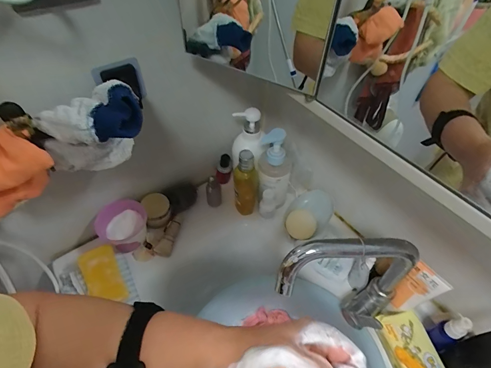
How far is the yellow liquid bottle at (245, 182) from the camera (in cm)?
58.5
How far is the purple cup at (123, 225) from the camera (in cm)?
56.0
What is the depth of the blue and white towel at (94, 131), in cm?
37.6
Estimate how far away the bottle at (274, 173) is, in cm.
58.7
